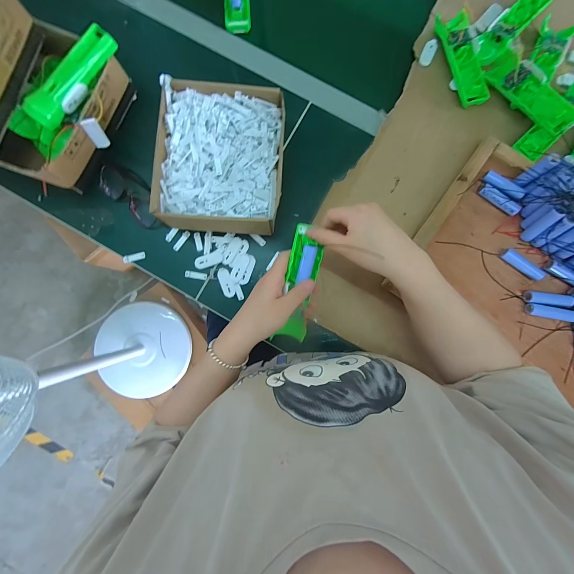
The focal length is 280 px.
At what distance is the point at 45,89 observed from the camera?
1.283 ft

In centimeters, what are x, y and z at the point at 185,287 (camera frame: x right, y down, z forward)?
(-17.1, 0.0, 46.3)

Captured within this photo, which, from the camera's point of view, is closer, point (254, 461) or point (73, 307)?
point (254, 461)

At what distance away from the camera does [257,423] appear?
0.25 metres

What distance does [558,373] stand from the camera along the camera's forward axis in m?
0.42

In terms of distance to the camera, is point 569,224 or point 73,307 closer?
point 569,224

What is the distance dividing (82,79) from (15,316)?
3.989 feet

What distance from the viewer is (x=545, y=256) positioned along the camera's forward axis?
0.44 m

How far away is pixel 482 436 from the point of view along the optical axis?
0.709 ft

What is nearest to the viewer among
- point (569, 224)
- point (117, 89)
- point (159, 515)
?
point (159, 515)

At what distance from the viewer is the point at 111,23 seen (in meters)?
0.48

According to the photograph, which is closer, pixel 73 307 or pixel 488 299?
pixel 488 299

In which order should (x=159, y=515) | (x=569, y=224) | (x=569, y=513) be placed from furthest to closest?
(x=569, y=224), (x=159, y=515), (x=569, y=513)

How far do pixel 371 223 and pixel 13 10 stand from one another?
1.801 feet

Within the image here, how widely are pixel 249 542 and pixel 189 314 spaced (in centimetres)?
103.7

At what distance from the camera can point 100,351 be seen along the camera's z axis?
105.4cm

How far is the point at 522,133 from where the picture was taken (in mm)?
456

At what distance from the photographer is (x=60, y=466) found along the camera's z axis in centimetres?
115.2

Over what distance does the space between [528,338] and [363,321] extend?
0.838 ft

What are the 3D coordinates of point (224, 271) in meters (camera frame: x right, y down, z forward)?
(-0.105, -0.027, 0.463)

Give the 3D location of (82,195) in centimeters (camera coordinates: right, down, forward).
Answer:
(-33.9, -15.1, 45.6)

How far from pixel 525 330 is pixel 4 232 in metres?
1.86

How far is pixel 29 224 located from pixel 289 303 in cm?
149.3
